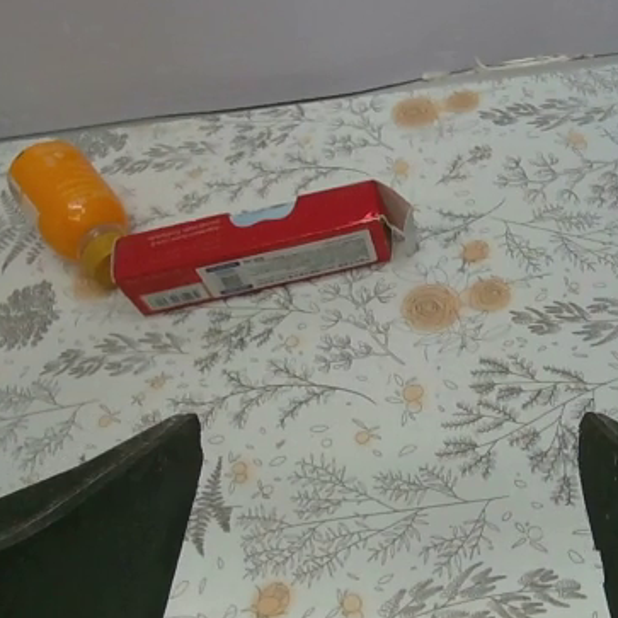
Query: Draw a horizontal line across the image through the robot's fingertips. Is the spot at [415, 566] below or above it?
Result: Below.
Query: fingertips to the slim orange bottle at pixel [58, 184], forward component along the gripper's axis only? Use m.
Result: About 0.319 m.
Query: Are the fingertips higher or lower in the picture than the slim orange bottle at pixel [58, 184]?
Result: Lower.
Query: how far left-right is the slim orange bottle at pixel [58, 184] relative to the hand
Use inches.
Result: Left: 9.7 in.
